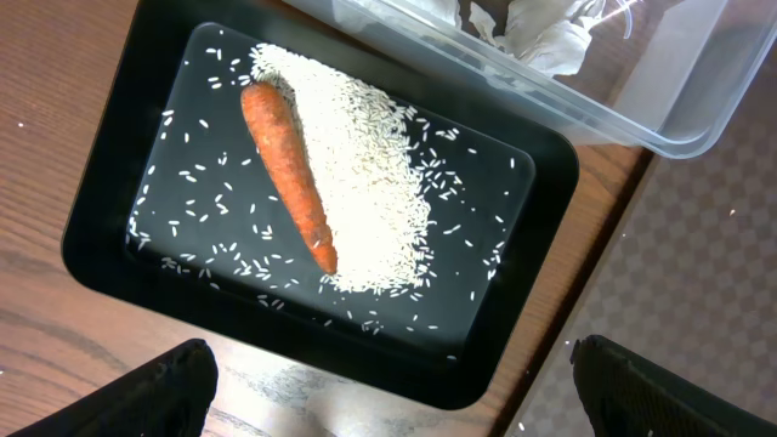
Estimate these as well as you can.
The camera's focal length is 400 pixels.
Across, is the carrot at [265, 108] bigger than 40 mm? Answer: Nope.
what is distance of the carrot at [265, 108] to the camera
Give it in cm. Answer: Looks like 23.5 cm.
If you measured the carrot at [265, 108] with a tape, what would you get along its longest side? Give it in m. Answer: Somewhere around 0.128 m.
